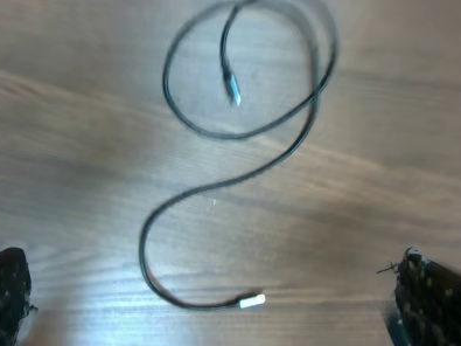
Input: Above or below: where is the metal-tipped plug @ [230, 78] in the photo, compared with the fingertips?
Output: above
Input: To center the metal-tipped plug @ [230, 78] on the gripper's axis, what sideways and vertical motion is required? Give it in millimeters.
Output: 14 right, 47 down
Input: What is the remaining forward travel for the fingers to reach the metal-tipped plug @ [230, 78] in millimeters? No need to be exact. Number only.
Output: 308
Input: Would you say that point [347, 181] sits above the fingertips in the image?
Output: yes
